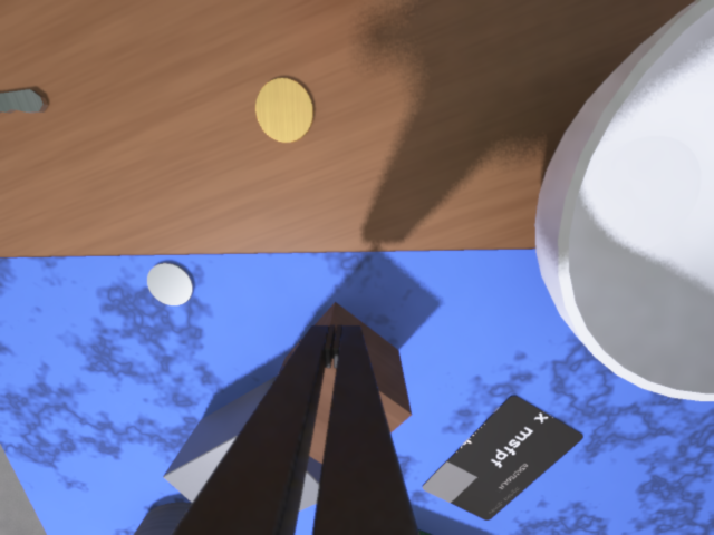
<question>Is it a move to the right to line the TCP up with the coin @ column 171, row 283?</question>
<answer>no</answer>
<question>What's the hand-relative offset to the coin @ column 285, row 109?</question>
<answer>left: 2.2 cm, up: 8.0 cm, forward: 3.9 cm</answer>
<question>am i left of the card @ column 502, row 458</question>
<answer>yes</answer>
<question>How far off is pixel column 142, row 201 from the fingertips in each gripper direction?</question>
<answer>left: 9.1 cm, up: 4.3 cm, forward: 4.1 cm</answer>
<question>the bowl @ column 640, row 214 or pixel column 416, row 47 closer to fingers</question>
<answer>pixel column 416, row 47</answer>
